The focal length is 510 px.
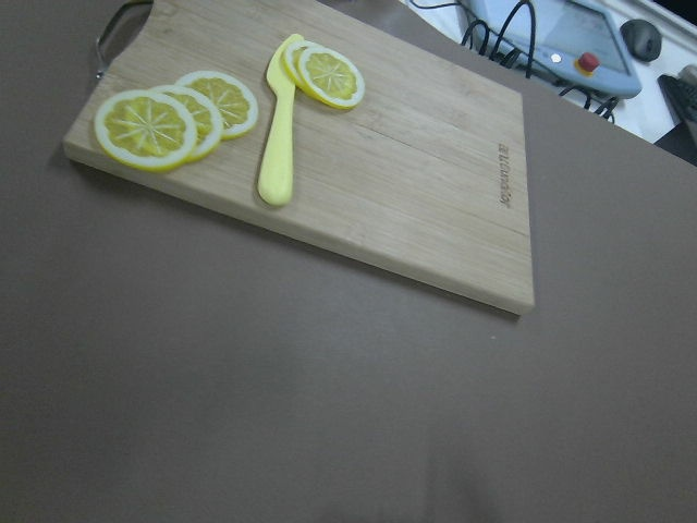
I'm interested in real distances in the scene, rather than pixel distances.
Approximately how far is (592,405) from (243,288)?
265 mm

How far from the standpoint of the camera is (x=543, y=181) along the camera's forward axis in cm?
47.3

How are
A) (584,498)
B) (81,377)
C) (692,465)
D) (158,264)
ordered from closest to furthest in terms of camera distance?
(81,377), (158,264), (584,498), (692,465)

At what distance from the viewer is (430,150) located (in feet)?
1.344

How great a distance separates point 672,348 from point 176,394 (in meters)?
0.401

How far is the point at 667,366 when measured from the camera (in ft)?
1.370

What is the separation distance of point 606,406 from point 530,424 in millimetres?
74

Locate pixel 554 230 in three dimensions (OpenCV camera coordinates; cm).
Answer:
(18.1, -3.0, 44.7)

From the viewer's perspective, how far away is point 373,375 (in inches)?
12.47

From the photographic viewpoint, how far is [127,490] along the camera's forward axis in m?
0.241

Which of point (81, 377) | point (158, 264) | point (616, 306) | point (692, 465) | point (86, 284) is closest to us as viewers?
point (81, 377)

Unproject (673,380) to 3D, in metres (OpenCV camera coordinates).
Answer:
(0.265, 0.095, 0.412)

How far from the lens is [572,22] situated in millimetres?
829

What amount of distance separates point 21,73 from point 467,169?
12.80 inches

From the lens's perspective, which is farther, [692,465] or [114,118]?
[692,465]

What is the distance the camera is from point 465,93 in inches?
18.33

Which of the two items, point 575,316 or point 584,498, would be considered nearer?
point 584,498

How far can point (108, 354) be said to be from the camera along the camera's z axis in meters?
0.266

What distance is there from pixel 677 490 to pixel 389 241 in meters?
0.275

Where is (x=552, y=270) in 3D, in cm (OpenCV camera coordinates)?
(16.9, 0.5, 42.1)

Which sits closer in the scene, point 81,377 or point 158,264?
point 81,377

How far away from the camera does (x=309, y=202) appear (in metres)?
0.341

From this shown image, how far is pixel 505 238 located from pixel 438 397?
0.465ft
